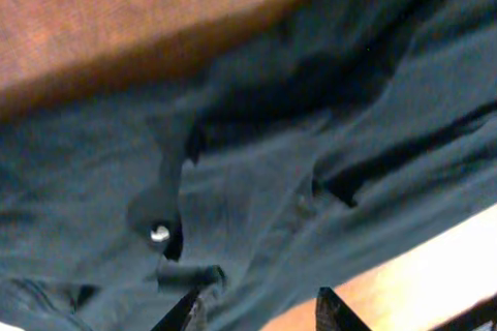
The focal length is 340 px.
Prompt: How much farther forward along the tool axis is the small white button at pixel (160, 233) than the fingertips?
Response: 60 mm

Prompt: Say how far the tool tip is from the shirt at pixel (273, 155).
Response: 72 mm

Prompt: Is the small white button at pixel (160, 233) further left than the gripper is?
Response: yep

